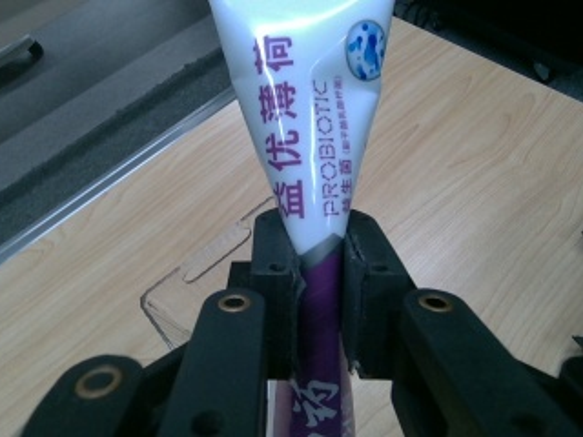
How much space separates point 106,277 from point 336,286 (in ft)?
1.089

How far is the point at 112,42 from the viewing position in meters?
1.595

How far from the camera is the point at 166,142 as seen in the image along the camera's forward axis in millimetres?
1283

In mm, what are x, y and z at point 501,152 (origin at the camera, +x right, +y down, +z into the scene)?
(209, -66, 402)

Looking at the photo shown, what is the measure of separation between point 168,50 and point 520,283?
1.560 metres

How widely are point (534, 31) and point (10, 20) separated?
1.519m

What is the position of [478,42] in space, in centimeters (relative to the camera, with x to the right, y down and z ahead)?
(64.4, -60.8, 139.3)

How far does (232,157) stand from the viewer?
0.427 metres

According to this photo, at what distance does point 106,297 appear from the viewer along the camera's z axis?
353 mm

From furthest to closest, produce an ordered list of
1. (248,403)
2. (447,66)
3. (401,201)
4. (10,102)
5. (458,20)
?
(10,102) → (458,20) → (447,66) → (401,201) → (248,403)

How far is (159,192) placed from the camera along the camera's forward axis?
0.411 meters

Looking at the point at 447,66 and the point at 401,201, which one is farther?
the point at 447,66

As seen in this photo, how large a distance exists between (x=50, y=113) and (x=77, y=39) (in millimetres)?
442

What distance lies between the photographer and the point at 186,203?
15.80 inches

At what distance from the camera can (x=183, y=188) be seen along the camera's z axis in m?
0.411

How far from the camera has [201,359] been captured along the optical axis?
0.057m

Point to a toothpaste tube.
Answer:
[305,117]

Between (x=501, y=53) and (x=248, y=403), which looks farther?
(x=501, y=53)
